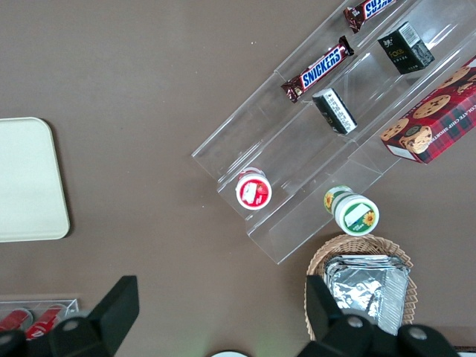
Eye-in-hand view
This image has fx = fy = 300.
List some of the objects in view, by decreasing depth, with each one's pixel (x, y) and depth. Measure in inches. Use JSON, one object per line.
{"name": "wicker basket", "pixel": [345, 244], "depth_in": 24.8}
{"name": "clear plastic tray", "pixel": [297, 151], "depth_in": 23.6}
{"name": "silver foil package", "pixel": [374, 286], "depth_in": 23.2}
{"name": "clear plastic bin", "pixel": [268, 109], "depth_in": 22.8}
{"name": "chocolate bar", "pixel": [295, 87], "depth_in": 19.3}
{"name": "white red-lidded container", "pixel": [253, 191], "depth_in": 16.2}
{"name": "chocolate bar", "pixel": [329, 104], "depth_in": 16.0}
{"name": "white green-labeled container", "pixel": [355, 214], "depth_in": 14.8}

